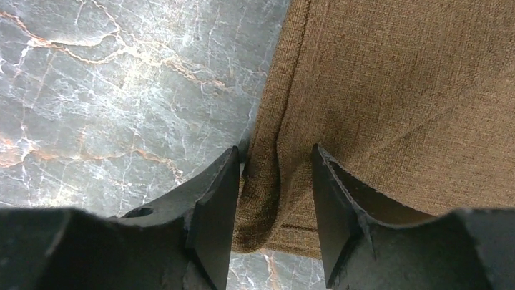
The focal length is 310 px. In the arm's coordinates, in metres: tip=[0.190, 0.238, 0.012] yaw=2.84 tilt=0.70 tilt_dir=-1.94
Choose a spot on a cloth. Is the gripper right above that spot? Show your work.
Cloth: at (426, 75)
Spot straight below the gripper: (275, 154)
Gap right in the image ≈ 0.072 m
Gap up in the image ≈ 0.037 m
Image right, in the arm's axes = (cos(yaw), sin(yaw)) = (cos(2.84), sin(2.84)) = (-0.955, 0.297)
Image up, in the arm's axes = (-sin(yaw), cos(yaw)) = (-0.297, -0.955)
Move = gap right × image right + gap up × image up = 0.072 × (-0.955, 0.297) + 0.037 × (-0.297, -0.955) = (-0.080, -0.014) m
Goal = tip + move = (0.190, 0.238) + (-0.080, -0.014) = (0.110, 0.224) m
Distance to move = √((-0.080)² + (-0.014)²) = 0.081 m
Lined up (within 0.02 m)? 0.081 ≥ 0.02, so no
